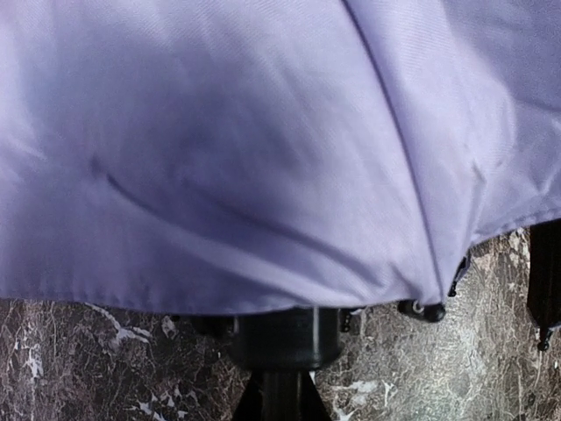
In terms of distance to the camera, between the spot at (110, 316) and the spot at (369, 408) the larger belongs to the spot at (110, 316).
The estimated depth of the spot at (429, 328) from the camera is 164 mm.
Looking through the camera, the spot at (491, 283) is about 165 mm away.
